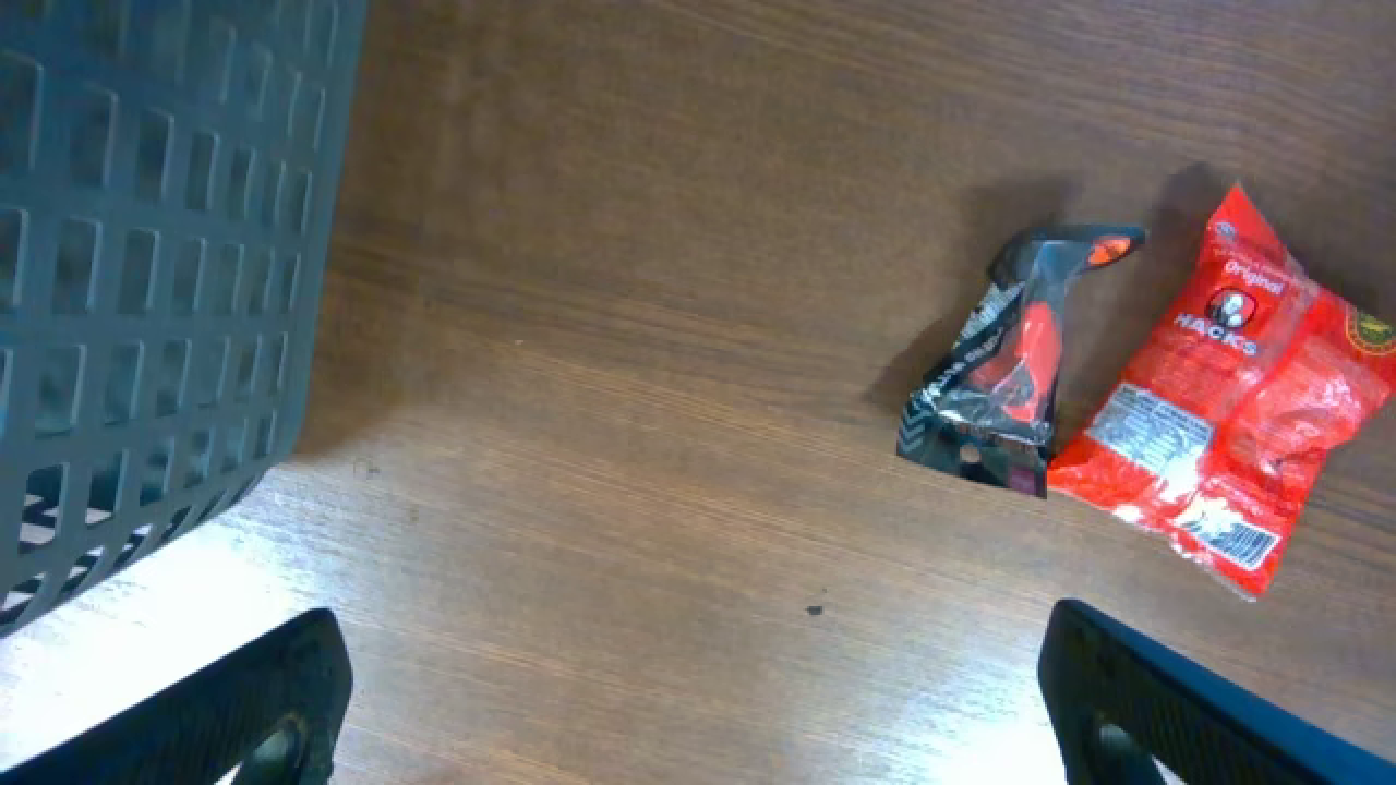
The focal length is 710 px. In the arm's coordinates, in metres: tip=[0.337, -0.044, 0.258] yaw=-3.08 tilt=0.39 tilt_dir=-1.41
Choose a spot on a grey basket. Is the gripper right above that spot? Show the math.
Grey basket: pixel (177, 97)
Where the gripper would land: (720, 427)
Gap right in the picture ≈ -0.173 m
Gap up in the picture ≈ 0.119 m
Picture right, in the arm's axes = (cos(yaw), sin(yaw)) = (cos(-3.08), sin(-3.08)) = (-0.998, -0.062)
Picture up, in the arm's axes = (-sin(yaw), cos(yaw)) = (0.062, -0.998)
Move = gap right * picture right + gap up * picture up = -0.173 * (-0.998, -0.062) + 0.119 * (0.062, -0.998) = (0.180, -0.108) m
Goal = tip + move = (0.337, -0.044) + (0.180, -0.108) = (0.517, -0.152) m
Distance to move = sqrt(0.180^2 + (-0.108)^2) = 0.210 m
Lined up (within 0.02 m)? 0.210 >= 0.02, so no
